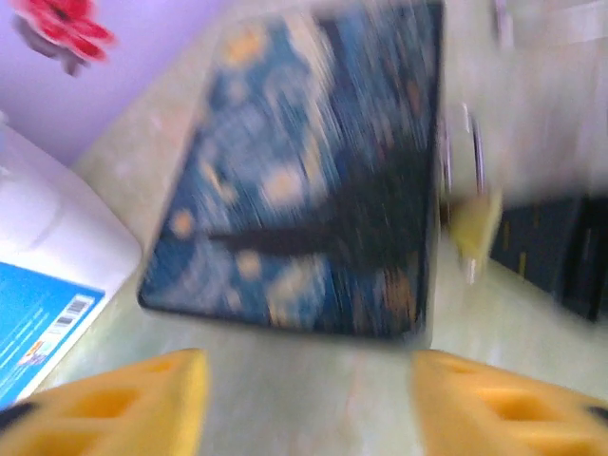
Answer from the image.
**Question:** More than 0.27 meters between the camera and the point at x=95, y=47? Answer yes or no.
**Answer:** Yes.

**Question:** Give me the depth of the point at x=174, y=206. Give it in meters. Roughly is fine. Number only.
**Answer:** 0.26

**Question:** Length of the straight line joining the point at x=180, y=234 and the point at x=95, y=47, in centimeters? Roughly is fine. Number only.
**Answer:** 35

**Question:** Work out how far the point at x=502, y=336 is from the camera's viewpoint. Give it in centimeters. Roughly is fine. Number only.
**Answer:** 23

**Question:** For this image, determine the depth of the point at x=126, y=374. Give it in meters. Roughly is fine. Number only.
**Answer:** 0.07

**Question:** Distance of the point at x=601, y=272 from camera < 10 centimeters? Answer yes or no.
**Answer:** No.

